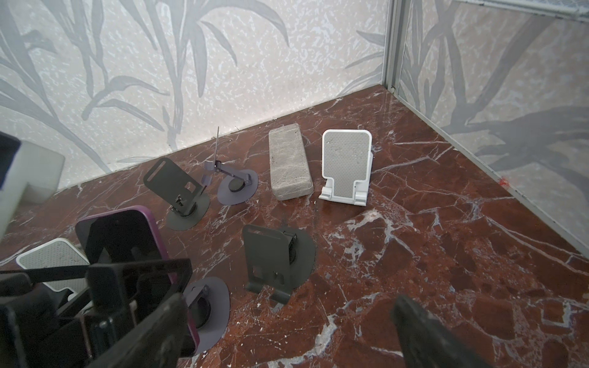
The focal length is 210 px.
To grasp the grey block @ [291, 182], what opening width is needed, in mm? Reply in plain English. The physical width of the grey block @ [291, 182] comes out to 65 mm.
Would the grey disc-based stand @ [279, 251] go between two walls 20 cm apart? Yes
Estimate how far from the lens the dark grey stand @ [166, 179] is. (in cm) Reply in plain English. Measured from the camera, the dark grey stand @ [166, 179] is 33.2 cm away.
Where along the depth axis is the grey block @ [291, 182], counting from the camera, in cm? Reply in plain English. The grey block @ [291, 182] appears at a camera distance of 33.1 cm.
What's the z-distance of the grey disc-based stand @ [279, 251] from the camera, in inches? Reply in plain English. Looking through the camera, the grey disc-based stand @ [279, 251] is about 8.9 in away.
